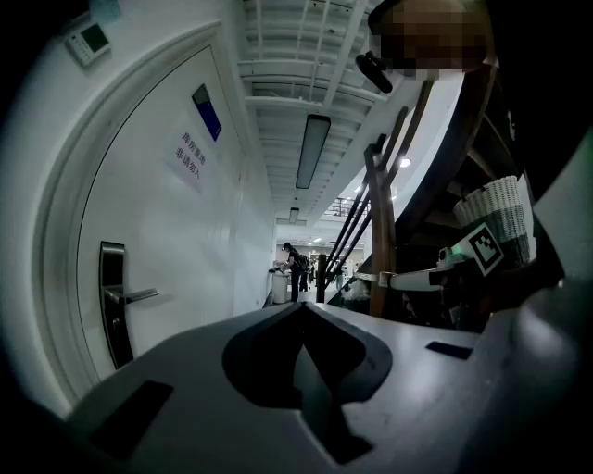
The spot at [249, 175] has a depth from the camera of 131 centimeters.
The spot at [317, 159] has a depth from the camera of 143 centimeters.
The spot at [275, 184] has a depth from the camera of 264 centimeters.
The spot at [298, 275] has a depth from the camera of 326 centimeters.
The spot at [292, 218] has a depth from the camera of 361 centimeters.
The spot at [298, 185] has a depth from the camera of 200 centimeters.
